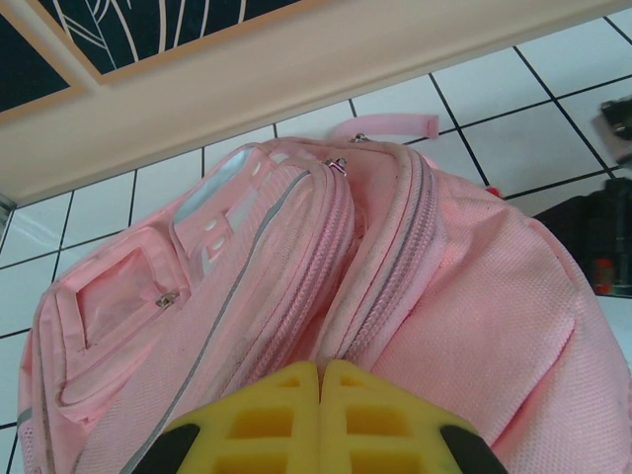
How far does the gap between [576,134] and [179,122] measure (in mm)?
461

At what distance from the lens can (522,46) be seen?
45.0cm

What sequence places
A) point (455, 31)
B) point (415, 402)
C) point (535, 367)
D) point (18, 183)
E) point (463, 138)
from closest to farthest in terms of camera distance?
1. point (415, 402)
2. point (535, 367)
3. point (463, 138)
4. point (455, 31)
5. point (18, 183)

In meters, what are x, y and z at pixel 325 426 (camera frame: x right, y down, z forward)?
(0.002, 0.031, 0.065)

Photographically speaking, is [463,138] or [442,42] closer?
[463,138]

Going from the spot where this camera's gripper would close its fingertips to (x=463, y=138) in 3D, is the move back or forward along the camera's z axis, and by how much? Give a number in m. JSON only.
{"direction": "forward", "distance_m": 0.315}

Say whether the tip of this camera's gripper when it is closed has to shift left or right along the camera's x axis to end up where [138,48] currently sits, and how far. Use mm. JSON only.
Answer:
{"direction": "left", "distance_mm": 198}

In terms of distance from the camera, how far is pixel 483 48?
0.469 m

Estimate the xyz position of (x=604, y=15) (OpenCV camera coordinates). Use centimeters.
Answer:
(33.2, -25.6, 44.4)

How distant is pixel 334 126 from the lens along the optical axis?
0.467 meters

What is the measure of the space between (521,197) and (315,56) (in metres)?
0.287

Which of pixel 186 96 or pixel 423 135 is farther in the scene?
pixel 186 96

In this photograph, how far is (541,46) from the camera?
44.3cm

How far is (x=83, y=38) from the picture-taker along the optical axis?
0.415 meters

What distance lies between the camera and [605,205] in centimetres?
22.3

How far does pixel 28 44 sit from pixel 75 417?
38.5 centimetres

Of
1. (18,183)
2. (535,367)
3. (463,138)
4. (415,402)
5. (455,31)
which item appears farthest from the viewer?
(18,183)

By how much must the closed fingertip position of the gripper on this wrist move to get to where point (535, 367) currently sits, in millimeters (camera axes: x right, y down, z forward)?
(59, 1, 12)

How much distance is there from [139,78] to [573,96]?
48.1 centimetres

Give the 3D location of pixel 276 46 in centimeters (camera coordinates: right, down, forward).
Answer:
(-4.5, -22.5, 45.5)

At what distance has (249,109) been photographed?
517 millimetres

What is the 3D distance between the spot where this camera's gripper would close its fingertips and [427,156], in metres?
0.357

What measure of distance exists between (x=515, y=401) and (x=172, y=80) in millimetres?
490

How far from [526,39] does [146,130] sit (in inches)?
19.19

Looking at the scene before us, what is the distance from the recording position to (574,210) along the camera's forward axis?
0.249 m

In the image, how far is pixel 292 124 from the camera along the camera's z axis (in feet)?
1.598

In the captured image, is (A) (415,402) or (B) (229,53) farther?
(B) (229,53)
